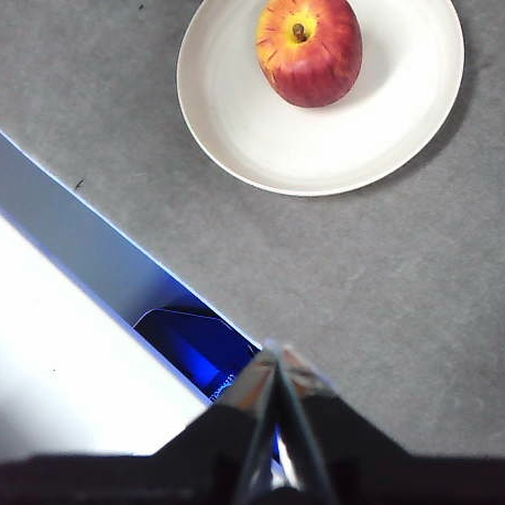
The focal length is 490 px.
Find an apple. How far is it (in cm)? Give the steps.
Location: (309, 50)
Endpoints: (256, 53), (361, 53)
Size in the image = 361 − 256 = 105 px
Real size ≈ 6.7 cm
Depth = focal length × real size / size in the image = 490 × 6.7 / 105 = 31.3 cm
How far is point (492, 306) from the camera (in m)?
0.316
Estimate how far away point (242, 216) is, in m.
0.359
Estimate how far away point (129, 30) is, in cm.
41.1
